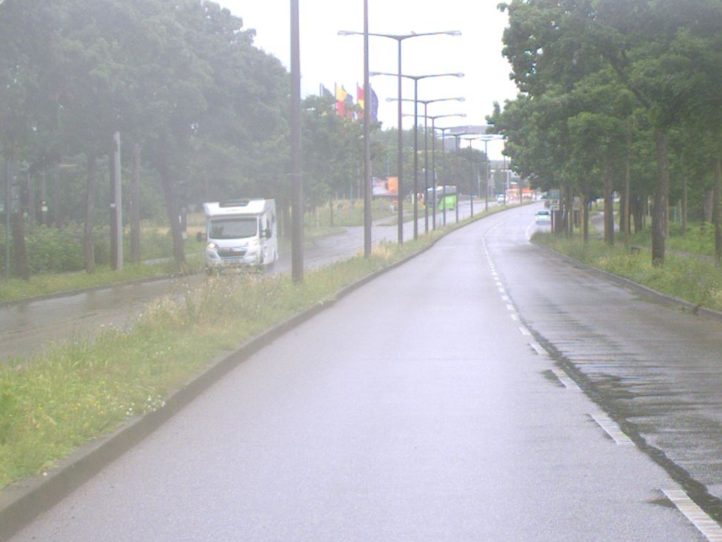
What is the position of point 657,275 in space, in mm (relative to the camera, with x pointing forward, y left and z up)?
(64936, -7497, -120)

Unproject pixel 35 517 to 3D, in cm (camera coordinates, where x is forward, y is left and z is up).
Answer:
(1203, 152, -114)

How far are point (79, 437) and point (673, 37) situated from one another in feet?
145

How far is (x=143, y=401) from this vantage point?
59.5 ft

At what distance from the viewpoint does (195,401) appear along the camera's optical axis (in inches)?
775

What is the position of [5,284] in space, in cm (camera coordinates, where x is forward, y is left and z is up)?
(5972, 825, -32)

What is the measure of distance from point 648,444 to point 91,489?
15.9ft

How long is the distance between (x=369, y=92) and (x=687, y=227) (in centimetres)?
5352

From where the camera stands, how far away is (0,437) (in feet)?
47.6

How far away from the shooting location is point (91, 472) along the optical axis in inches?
562

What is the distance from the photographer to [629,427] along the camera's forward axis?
18860 millimetres

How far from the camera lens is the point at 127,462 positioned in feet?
51.4

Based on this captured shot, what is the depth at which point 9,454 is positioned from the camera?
44.1ft

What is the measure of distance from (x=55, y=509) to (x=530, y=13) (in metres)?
56.1

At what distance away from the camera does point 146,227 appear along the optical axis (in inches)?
659

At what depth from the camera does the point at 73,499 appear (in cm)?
1334
